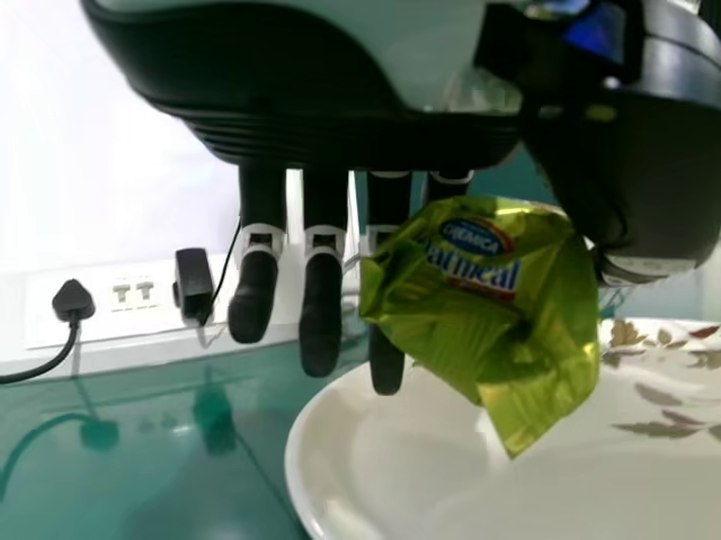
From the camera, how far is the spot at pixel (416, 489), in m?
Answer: 0.154 meters
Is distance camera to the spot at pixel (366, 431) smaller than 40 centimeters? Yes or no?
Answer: Yes
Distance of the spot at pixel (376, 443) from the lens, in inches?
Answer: 7.5 inches
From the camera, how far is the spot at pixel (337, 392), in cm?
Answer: 23.4 centimeters
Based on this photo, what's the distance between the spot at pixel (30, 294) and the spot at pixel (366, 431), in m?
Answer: 0.355 meters
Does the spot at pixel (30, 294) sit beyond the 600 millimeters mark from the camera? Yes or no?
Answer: No
